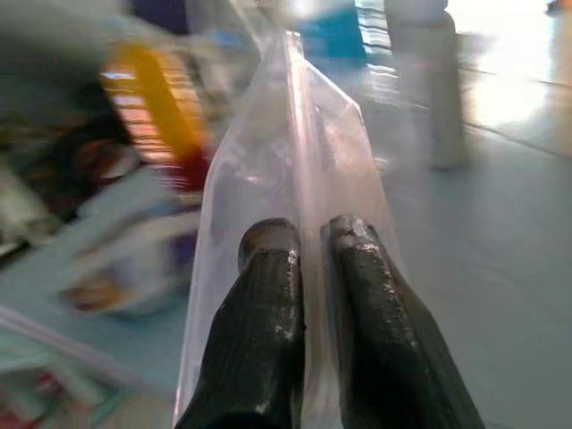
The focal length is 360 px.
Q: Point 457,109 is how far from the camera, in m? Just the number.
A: 0.268
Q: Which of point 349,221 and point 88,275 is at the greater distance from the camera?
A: point 88,275
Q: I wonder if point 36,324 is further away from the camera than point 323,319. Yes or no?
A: yes
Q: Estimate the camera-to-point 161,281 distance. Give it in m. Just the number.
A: 0.262
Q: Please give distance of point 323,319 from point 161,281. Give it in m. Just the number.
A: 0.212
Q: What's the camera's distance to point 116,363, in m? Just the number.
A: 0.254
